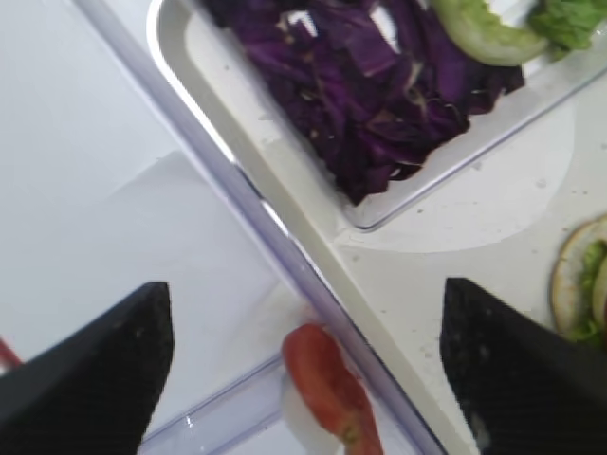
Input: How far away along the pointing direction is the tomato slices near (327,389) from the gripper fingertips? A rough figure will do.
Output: about 7cm
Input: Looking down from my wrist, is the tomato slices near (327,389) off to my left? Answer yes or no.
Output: no
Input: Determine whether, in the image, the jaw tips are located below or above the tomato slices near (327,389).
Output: above
